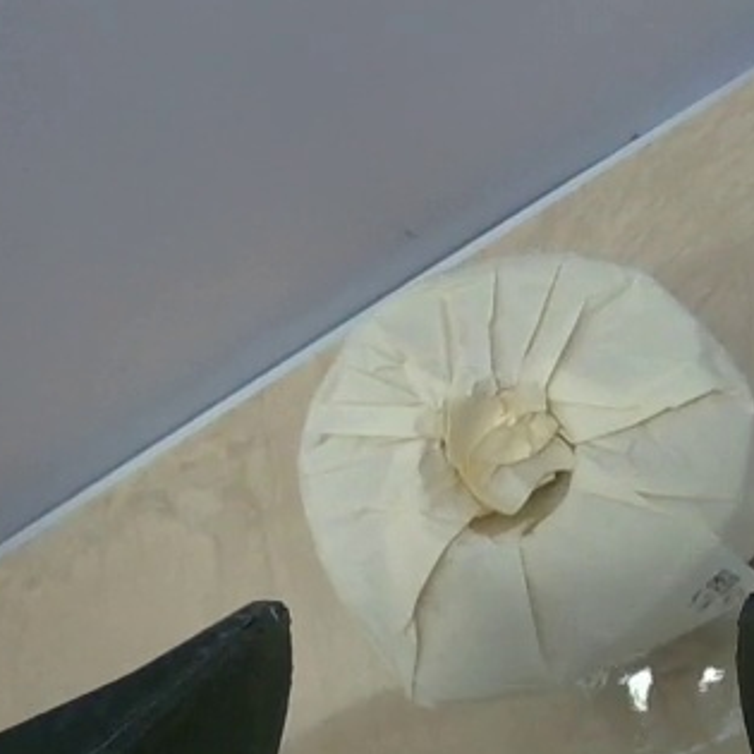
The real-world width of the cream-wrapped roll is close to 112 mm.
